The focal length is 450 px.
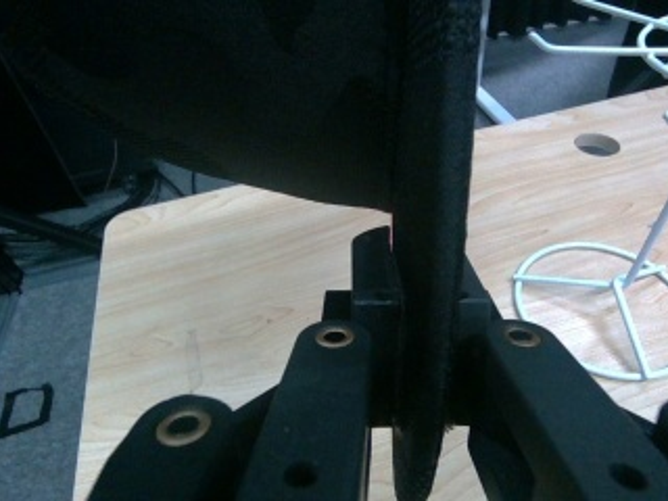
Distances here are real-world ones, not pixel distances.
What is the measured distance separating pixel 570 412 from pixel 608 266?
378 millimetres

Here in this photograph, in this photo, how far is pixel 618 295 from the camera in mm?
319

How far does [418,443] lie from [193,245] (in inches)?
15.33

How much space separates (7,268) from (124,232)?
0.976 metres

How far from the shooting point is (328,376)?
6.6 cm

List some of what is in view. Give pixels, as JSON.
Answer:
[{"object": "brim", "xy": [428, 209]}]

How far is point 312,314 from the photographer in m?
0.365

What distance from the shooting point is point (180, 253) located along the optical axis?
432 mm

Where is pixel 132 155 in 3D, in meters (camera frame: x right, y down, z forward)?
(-0.609, -0.288, 1.395)

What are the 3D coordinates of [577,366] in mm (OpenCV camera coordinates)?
(36, 17, 66)

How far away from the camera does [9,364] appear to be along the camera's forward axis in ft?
3.466

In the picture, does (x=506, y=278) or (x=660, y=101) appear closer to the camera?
(x=506, y=278)

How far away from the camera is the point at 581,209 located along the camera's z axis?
0.427 metres

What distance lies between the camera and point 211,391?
324 mm

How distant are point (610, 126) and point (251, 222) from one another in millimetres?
439

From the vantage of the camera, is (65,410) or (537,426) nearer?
(537,426)

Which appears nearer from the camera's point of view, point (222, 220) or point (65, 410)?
point (222, 220)

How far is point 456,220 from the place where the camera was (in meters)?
0.063
